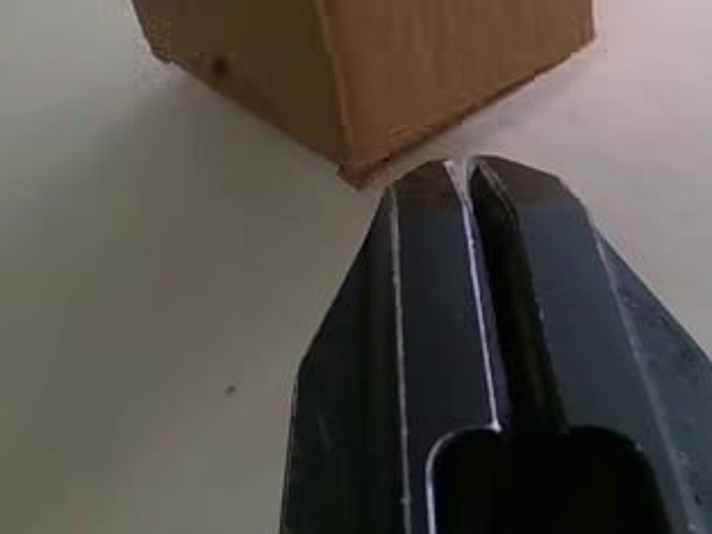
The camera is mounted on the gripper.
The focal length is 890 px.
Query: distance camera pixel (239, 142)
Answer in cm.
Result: 22.5 cm.
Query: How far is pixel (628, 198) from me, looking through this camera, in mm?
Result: 191 mm.
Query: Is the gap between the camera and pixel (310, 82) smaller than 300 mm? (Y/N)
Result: Y.
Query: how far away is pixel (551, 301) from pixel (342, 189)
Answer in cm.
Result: 14.5 cm.
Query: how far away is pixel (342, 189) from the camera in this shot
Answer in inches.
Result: 8.3 in.
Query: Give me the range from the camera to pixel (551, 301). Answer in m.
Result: 0.068 m.
